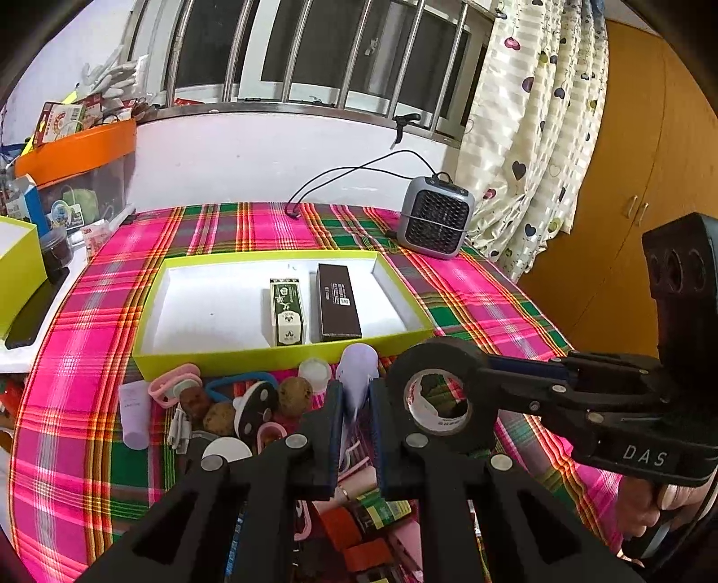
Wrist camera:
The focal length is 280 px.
**Distance from camera: which is greater, the point at x=464, y=292 or the point at x=232, y=173?
a) the point at x=232, y=173
b) the point at x=464, y=292**
a

**The point at x=196, y=403 and the point at x=382, y=209: which is further from the camera?
a) the point at x=196, y=403
b) the point at x=382, y=209**
b

**How much is the distance from the point at x=280, y=305 to the point at x=232, y=173?
a) 217.9 cm
b) 24.2 cm
c) 50.4 cm
d) 104.7 cm**
c

**how much deeper in the frame is the point at x=550, y=331 than the point at x=280, y=305
a) 3.7 cm
b) 7.1 cm
c) 26.1 cm
d) 13.6 cm**
d

**camera to the point at x=307, y=239 distance pls
a) 66.6 cm
b) 27.3 cm
c) 104.0 cm
d) 42.6 cm**
d

